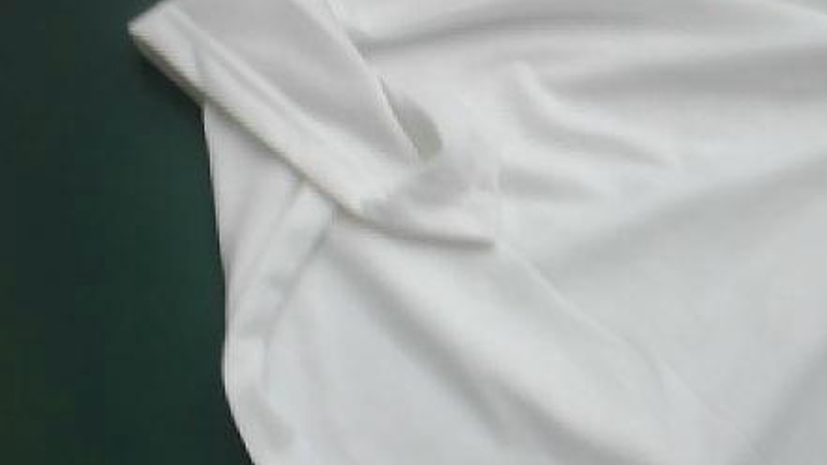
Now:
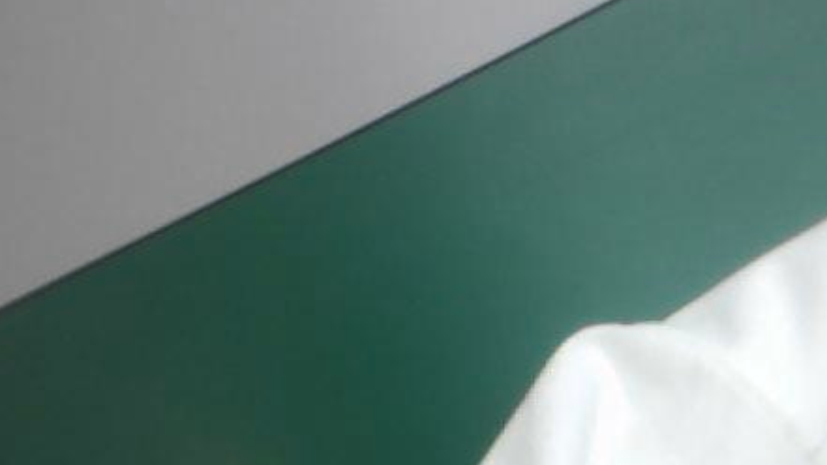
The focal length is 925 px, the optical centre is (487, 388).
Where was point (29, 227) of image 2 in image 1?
out of view
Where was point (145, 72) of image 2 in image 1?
out of view
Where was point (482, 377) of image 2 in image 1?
out of view
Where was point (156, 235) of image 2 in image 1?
out of view
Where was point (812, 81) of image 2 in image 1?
out of view
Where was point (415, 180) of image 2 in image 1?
out of view
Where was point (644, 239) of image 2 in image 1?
out of view
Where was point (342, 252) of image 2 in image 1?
out of view
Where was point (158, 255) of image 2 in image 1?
out of view
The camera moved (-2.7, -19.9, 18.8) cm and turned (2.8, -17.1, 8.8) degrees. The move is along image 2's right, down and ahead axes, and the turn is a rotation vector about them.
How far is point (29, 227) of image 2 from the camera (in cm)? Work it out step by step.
In image 1: out of view, so can't triangulate
Depth by eye ≈ 36.7 cm
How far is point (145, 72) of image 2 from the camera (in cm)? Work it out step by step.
In image 1: out of view, so can't triangulate
Depth by eye ≈ 35.3 cm
